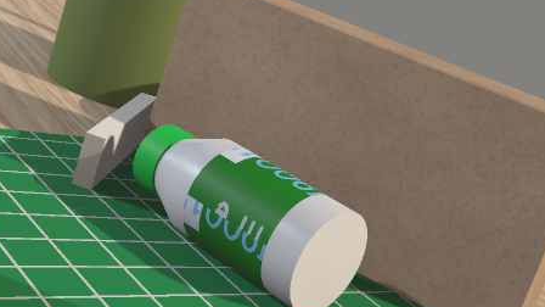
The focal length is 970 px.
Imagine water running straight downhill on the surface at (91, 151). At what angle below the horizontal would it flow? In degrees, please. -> About 90 deg
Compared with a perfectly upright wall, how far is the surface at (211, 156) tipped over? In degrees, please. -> About 53 deg
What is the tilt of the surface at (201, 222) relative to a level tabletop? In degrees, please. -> About 75 deg
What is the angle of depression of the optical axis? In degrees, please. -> About 15 deg
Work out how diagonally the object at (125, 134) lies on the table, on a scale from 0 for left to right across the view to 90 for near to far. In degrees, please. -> About 84 deg
